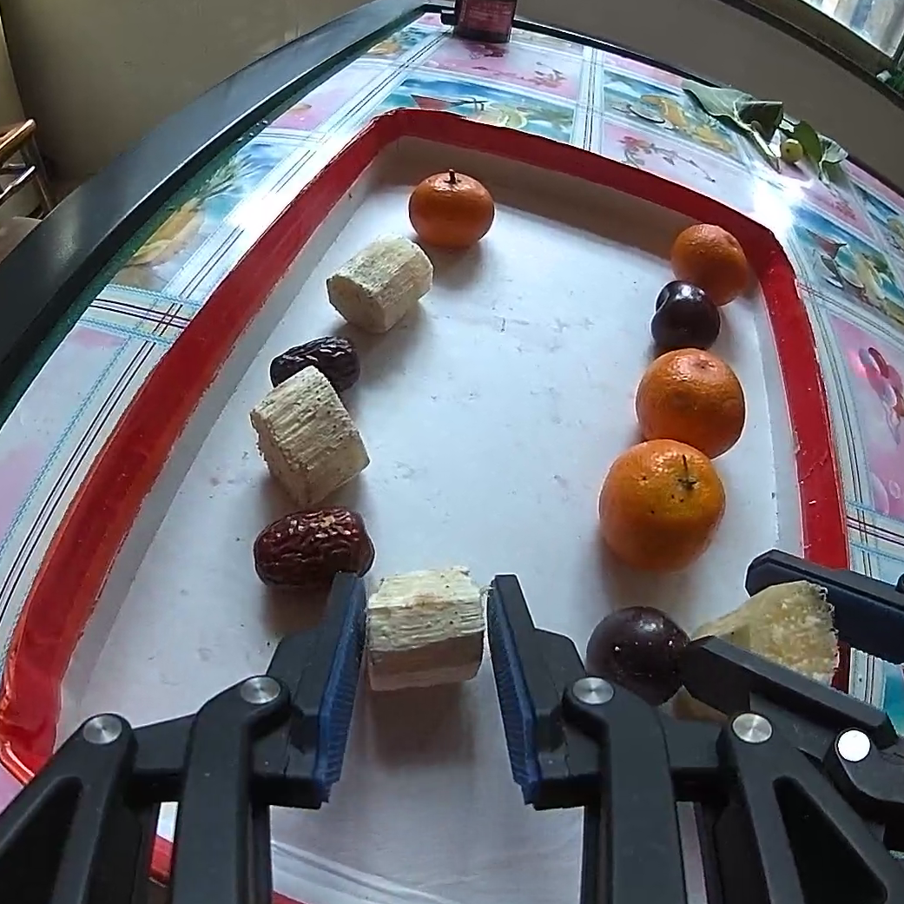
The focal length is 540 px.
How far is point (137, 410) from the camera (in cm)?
12.6
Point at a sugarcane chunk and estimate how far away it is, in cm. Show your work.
Location: (425, 627)
Endpoints: (365, 634), (485, 622)
Apparent size = √((485 - 365)² + (634 - 622)²) = 121 px
True size ≈ 2.4 cm
Distance from the camera = focal length × true size / apparent size = 540 × 2.4 / 121 = 10.7 cm
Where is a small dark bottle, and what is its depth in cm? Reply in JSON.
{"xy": [484, 3], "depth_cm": 36.8}
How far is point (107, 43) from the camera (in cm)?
100.5
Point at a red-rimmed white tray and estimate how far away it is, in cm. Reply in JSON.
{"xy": [801, 351], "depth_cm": 17.9}
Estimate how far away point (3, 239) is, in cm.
60.7
